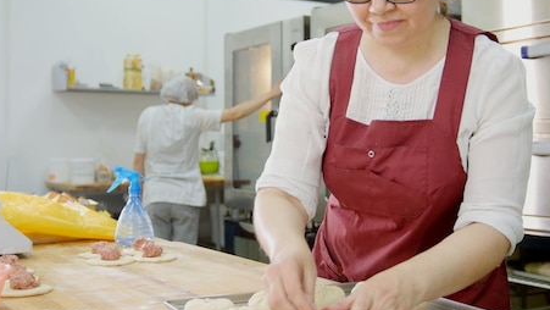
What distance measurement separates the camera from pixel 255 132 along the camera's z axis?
4564 mm

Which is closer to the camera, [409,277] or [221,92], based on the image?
[409,277]

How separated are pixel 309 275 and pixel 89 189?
14.6 feet

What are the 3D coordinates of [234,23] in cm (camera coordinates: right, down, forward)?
(-39, -128, 684)

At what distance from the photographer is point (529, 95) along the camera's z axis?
8.38 feet

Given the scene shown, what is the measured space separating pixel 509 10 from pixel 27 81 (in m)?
4.45

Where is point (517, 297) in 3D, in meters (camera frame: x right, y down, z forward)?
(0.99, 0.58, 2.87)

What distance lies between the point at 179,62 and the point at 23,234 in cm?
473

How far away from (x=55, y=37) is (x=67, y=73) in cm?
40

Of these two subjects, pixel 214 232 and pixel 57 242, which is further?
pixel 214 232

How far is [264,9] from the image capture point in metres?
6.44

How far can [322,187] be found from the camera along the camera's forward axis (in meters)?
3.64

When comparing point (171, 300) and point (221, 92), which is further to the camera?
point (221, 92)

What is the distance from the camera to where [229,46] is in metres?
4.72

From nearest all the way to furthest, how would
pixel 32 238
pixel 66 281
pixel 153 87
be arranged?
pixel 66 281 → pixel 32 238 → pixel 153 87

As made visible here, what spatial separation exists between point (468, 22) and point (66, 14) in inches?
167

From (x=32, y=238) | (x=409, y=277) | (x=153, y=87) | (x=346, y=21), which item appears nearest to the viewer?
(x=409, y=277)

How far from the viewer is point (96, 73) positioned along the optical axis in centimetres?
624

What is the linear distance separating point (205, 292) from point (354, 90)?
563mm

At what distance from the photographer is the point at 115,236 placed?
226 centimetres

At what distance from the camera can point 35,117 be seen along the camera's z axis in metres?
6.01

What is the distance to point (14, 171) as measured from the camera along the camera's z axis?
591 cm

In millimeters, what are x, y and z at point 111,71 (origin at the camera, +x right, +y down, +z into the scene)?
(-1463, -749, 6307)
